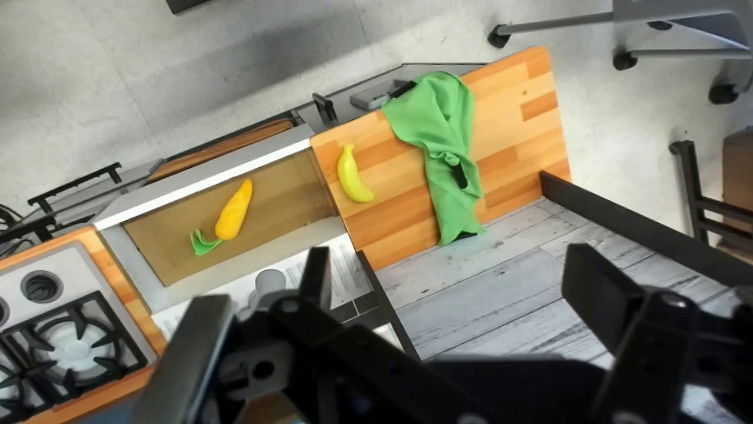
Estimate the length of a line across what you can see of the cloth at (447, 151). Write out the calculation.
Physical size ≈ 26.5 cm
Endpoints: (416, 77), (482, 232)
Apparent size = √((482 - 416)² + (232 - 77)²) = 168 px
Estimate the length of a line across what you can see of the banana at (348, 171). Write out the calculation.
Physical size ≈ 8.3 cm
Endpoints: (341, 152), (362, 203)
Apparent size = √((362 - 341)² + (203 - 152)²) = 55 px
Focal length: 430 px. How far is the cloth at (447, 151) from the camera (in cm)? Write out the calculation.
Depth = focal length × physical size / apparent size = 430 × 26.5 / 168 = 67.8 cm
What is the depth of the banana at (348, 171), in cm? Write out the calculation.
Depth = focal length × physical size / apparent size = 430 × 8.3 / 55 = 64.9 cm
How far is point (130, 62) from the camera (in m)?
1.069
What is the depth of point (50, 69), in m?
1.040
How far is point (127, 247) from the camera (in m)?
0.679
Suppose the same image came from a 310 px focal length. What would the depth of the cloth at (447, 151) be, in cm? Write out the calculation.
Depth = focal length × physical size / apparent size = 310 × 26.5 / 168 = 48.9 cm
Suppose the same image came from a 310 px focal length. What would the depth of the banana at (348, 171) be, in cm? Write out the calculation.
Depth = focal length × physical size / apparent size = 310 × 8.3 / 55 = 46.8 cm
